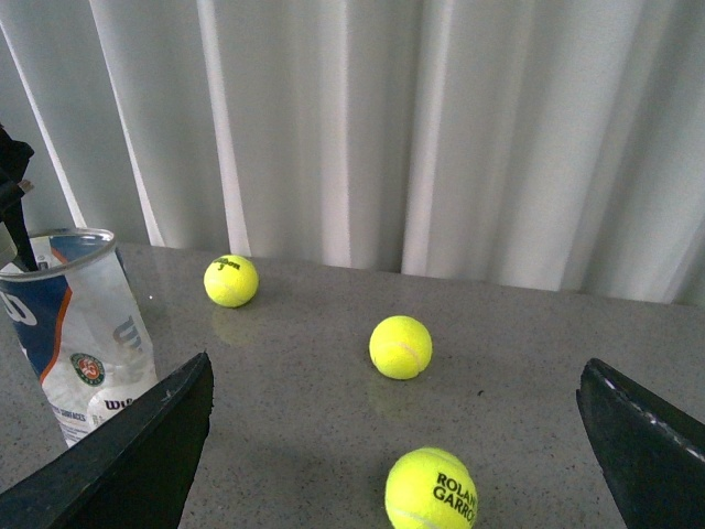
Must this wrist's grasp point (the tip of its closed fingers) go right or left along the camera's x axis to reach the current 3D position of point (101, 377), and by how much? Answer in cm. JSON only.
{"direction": "left", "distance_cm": 17.7}

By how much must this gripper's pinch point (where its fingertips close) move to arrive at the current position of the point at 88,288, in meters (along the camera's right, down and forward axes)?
(-0.167, -0.011, 0.162)

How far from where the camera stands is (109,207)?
71.6cm

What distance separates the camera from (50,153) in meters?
0.65

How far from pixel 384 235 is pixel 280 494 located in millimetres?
408

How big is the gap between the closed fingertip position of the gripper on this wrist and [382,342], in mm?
363

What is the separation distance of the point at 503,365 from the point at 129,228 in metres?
0.62

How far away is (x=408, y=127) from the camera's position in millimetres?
583

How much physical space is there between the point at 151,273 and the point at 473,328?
46.7 centimetres

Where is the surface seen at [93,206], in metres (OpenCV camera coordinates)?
(-0.420, -0.102, 0.703)

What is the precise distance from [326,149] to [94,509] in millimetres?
578

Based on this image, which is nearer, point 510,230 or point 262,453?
point 262,453

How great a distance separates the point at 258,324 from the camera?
1.827 ft

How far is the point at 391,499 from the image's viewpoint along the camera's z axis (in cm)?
30.3

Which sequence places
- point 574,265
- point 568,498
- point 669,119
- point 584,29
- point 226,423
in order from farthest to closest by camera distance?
point 574,265 → point 669,119 → point 584,29 → point 226,423 → point 568,498

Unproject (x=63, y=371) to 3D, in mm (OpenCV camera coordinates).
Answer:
(-190, 67, 285)

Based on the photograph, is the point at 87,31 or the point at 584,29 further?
the point at 87,31

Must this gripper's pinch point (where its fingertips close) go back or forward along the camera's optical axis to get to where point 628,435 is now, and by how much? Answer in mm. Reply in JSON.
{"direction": "back", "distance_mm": 18}

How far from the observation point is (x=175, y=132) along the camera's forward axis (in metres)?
0.64

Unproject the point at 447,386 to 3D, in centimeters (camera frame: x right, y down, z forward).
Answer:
(10.2, 12.5, 47.2)

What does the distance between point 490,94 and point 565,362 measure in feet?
1.10

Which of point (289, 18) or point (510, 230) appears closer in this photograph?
point (289, 18)

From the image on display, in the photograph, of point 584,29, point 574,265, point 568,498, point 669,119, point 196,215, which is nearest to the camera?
point 568,498

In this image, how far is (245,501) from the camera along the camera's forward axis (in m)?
0.36

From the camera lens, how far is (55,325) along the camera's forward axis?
26.6cm

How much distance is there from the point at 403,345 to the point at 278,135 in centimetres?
35.4

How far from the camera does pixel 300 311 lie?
0.58 m
